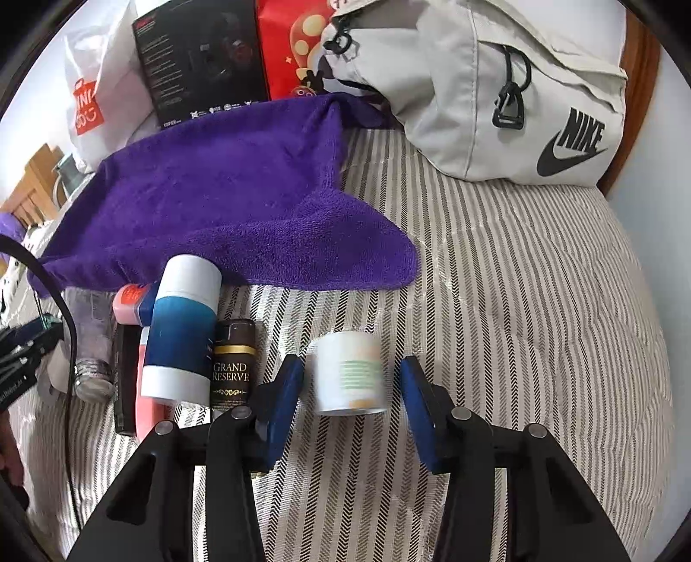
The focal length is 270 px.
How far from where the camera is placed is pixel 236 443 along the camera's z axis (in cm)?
6.2

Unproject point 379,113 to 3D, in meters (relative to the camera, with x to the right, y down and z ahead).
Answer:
(0.030, -0.189, 0.231)

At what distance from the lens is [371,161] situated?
0.699 ft

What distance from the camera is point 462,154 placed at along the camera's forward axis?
0.17 meters

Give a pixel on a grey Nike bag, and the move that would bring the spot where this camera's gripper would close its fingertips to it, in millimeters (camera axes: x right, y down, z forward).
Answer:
(497, 100), offset (101, -172, -2)

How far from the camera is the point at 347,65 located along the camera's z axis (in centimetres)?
16.0

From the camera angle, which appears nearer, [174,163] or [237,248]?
[237,248]

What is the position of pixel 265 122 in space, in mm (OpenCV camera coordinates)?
(-92, -185, 233)

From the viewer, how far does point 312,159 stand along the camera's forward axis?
0.20 m

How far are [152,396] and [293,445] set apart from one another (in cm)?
6.8

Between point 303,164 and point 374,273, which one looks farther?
point 303,164

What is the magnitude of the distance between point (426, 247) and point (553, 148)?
6.10 inches

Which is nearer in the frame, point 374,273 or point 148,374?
point 148,374

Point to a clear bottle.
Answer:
(89, 342)

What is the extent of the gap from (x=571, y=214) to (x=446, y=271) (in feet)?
0.59

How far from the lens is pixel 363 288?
0.473 feet

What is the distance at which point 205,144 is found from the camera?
0.24m

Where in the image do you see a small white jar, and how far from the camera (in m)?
(349, 374), 0.105 m

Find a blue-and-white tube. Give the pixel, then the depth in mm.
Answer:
[182,337], 102 mm

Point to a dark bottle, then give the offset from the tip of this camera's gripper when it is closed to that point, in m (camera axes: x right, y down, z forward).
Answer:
[233,368], offset (-0.057, -0.002, -0.015)

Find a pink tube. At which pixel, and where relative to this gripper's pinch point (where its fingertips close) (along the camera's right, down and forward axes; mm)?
(147,415), offset (-107, 26, -32)

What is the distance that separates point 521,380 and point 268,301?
147 millimetres

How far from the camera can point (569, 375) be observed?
0.12 metres
